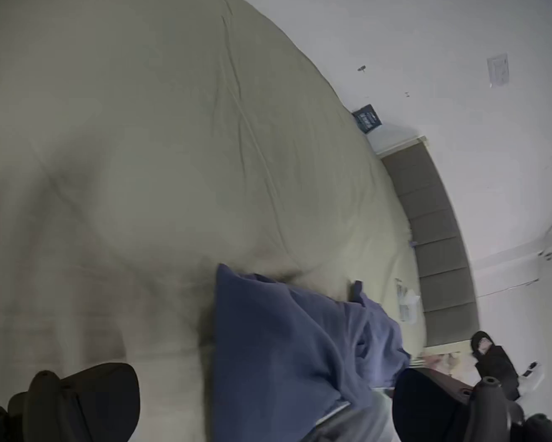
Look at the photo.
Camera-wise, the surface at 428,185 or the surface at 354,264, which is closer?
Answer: The surface at 354,264, by the look of it.
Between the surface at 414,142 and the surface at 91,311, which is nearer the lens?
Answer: the surface at 91,311
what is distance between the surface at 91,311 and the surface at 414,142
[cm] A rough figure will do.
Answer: My estimate is 161 centimetres.
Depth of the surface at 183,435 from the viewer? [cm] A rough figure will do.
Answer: I'd say 9 centimetres.
